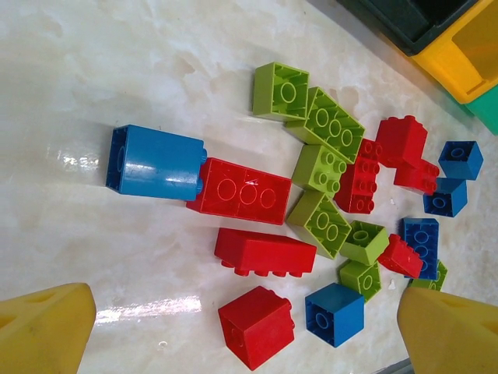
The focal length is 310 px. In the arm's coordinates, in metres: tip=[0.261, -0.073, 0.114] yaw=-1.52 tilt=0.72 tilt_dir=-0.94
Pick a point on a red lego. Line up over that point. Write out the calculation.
Red lego: at (237, 191)
Spot straight below the gripper: (141, 235)
Offset right in the image ≈ 0.050 m
Offset up in the image ≈ 0.025 m
Image right, in the arm's axes = (cos(yaw), sin(yaw)) = (cos(-1.52), sin(-1.52)) = (0.051, -0.999)
Image up, in the arm's axes = (-sin(yaw), cos(yaw)) = (0.999, 0.051)
Move = offset right · image right + offset up · image up = 0.050 · (0.051, -0.999) + 0.025 · (0.999, 0.051) = (0.028, -0.049) m
Goal = tip + move = (0.261, -0.073) + (0.028, -0.049) = (0.289, -0.122) m
Length of the move = √(0.028² + (-0.049)²) = 0.056 m
Lined up before the move (within 0.02 m)? 0.056 ≥ 0.02, so no
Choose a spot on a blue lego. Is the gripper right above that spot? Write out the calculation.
Blue lego: at (152, 163)
Spot straight below the gripper: (141, 235)
Offset right in the image ≈ -0.005 m (measured parallel to the ground, though from here the point appears right of the landing spot)
Offset up in the image ≈ 0.041 m
Image right, in the arm's axes = (cos(yaw), sin(yaw)) = (cos(-1.52), sin(-1.52)) = (0.051, -0.999)
Image up, in the arm's axes = (-sin(yaw), cos(yaw)) = (0.999, 0.051)
Move = offset right · image right + offset up · image up = -0.005 · (0.051, -0.999) + 0.041 · (0.999, 0.051) = (0.041, 0.007) m
Goal = tip + move = (0.261, -0.073) + (0.041, 0.007) = (0.302, -0.066) m
Length of the move = √(0.041² + 0.007²) = 0.042 m
Lined up (within 0.02 m)? 0.042 ≥ 0.02, so no
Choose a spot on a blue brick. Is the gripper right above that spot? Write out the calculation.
Blue brick: at (461, 159)
Spot straight below the gripper: (141, 235)
Offset right in the image ≈ 0.372 m
Offset up in the image ≈ 0.048 m
Image right, in the arm's axes = (cos(yaw), sin(yaw)) = (cos(-1.52), sin(-1.52)) = (0.051, -0.999)
Image up, in the arm's axes = (-sin(yaw), cos(yaw)) = (0.999, 0.051)
Move = offset right · image right + offset up · image up = 0.372 · (0.051, -0.999) + 0.048 · (0.999, 0.051) = (0.067, -0.369) m
Goal = tip + move = (0.261, -0.073) + (0.067, -0.369) = (0.328, -0.442) m
Length of the move = √(0.067² + (-0.369)²) = 0.375 m
Lined up (within 0.02 m)? 0.375 ≥ 0.02, so no
